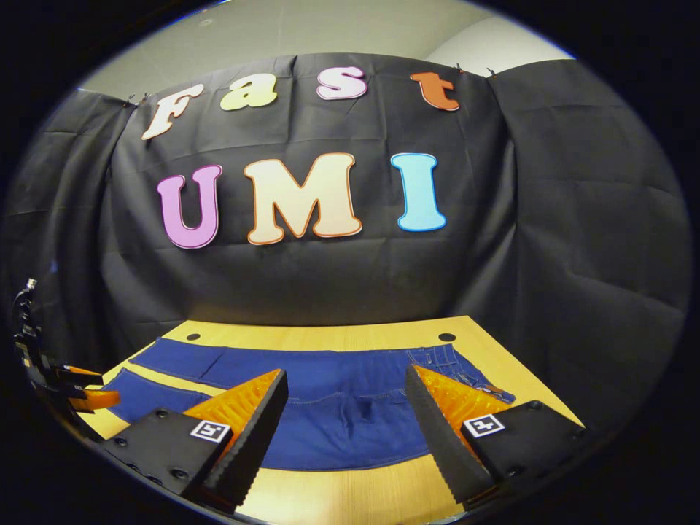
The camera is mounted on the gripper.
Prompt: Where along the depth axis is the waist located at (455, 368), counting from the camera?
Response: The depth is 0.444 meters.

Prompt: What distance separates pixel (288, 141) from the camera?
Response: Estimated at 0.664 meters.

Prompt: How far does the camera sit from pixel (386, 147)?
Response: Estimated at 0.700 meters.

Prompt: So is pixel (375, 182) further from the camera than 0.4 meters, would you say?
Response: yes

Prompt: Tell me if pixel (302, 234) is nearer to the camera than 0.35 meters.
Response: no

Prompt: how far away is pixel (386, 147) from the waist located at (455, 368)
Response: They're about 0.771 meters apart.

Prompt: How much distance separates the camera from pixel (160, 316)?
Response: About 0.648 meters.

